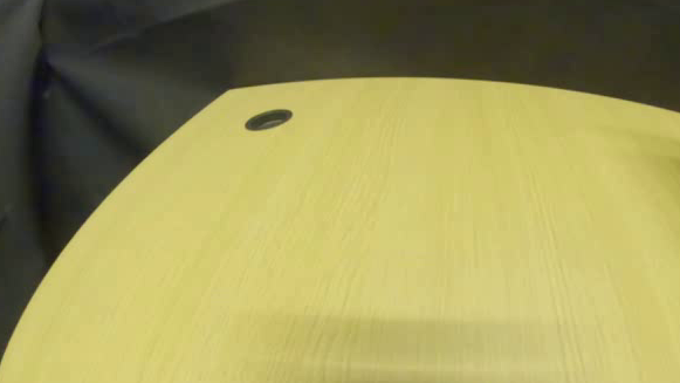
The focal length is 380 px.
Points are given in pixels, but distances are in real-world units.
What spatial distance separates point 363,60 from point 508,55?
179mm

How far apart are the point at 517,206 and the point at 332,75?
343 mm

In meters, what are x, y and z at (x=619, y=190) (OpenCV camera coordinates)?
(0.202, -0.011, 0.218)

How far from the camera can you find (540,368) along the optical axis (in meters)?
0.126

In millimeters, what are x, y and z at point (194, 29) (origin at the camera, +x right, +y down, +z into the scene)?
(-230, -279, 477)

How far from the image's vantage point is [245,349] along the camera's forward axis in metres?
0.166

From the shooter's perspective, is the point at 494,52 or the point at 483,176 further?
the point at 494,52

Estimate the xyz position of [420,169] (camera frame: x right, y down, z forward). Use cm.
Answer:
(6.0, -2.0, 27.6)

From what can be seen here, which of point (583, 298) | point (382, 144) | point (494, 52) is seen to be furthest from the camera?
point (494, 52)

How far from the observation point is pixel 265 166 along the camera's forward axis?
314 millimetres

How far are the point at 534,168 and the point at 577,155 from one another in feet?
0.167

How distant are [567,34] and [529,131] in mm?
190

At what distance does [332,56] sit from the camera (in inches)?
18.18

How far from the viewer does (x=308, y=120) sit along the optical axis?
1.244ft

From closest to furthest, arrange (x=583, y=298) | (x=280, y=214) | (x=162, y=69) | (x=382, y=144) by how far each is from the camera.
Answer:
(x=583, y=298)
(x=280, y=214)
(x=382, y=144)
(x=162, y=69)

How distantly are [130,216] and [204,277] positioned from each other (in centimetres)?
13.3

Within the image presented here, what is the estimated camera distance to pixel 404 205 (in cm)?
24.3

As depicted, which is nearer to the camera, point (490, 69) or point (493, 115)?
point (493, 115)

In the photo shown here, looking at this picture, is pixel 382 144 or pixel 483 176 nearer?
pixel 483 176

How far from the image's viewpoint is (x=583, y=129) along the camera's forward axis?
30.0 cm

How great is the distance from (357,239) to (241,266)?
0.074m

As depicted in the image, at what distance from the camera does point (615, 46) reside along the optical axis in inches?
13.31

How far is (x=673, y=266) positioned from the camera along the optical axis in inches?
5.96
